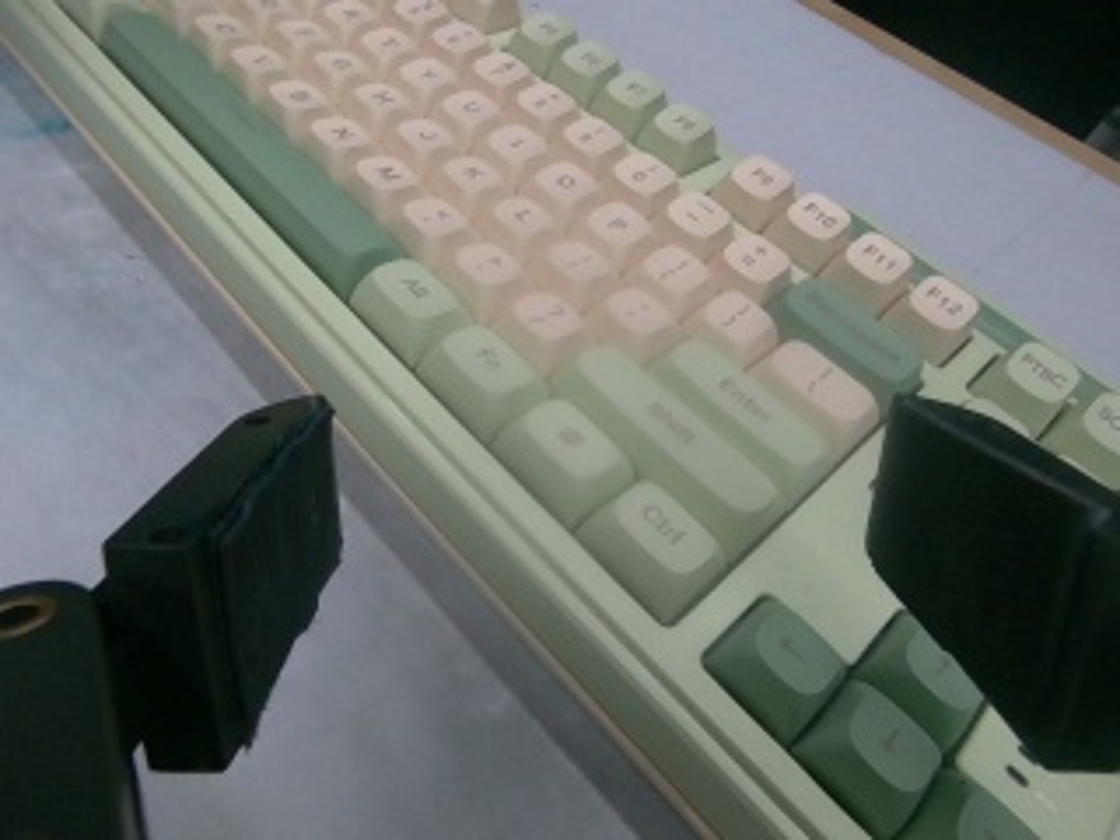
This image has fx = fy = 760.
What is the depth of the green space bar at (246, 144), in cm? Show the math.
Actual span ≈ 1.6 cm
Endpoints: (221, 170), (268, 123)
Apparent span = √((268 - 221)² + (170 - 123)²) = 66 px
Depth = focal length · actual span / apparent span = 760 · 1.6 / 66 = 18.4 cm
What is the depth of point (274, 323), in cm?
16.6
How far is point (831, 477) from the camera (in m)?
0.155
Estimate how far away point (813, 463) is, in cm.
14.9
